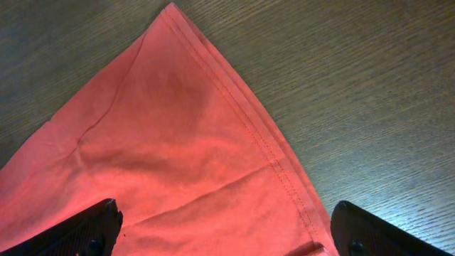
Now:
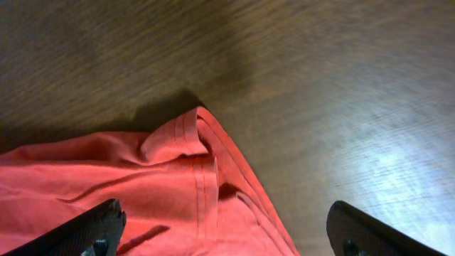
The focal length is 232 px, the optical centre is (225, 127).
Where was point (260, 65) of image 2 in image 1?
[328, 134]
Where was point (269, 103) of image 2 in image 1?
[335, 161]
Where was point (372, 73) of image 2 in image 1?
[406, 140]
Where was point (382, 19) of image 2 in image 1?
[406, 106]
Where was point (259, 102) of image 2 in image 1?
[328, 161]
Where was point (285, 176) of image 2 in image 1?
hidden
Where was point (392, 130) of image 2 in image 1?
[429, 182]
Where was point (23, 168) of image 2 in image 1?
hidden
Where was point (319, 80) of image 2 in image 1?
[370, 144]
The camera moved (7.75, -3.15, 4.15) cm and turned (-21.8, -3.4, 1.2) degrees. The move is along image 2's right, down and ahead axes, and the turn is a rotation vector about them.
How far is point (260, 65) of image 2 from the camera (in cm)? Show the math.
Same point in image 1: (328, 134)
Lens distortion: small
Without the rotation = (328, 134) rotated by (21.8, 3.4, -1.2) degrees = (352, 38)
Shift in x = 352 − 260 = 92 px
Pixels from centre = 352 − 225 = 127 px
Depth = (focal length × move right − pixels from centre × move ahead) ÷ shift = (232 × 7.75 − 127 × 4.15) ÷ 92 = (1798 − 527.05) ÷ 92 = 1270.95 ÷ 92 = 13.8 cm
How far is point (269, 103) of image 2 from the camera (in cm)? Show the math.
Same point in image 1: (335, 161)
Lens distortion: small
Without the rotation = (335, 161) rotated by (21.8, 3.4, -1.2) degrees = (355, 68)
Shift in x = 355 − 269 = 86 px
Pixels from centre = 355 − 225 = 130 px
Depth = (focal length × move right − pixels from centre × move ahead) ÷ shift = (232 × 7.75 − 130 × 4.15) ÷ 86 = (1798 − 539.5) ÷ 86 = 1258.5 ÷ 86 = 14.6 cm
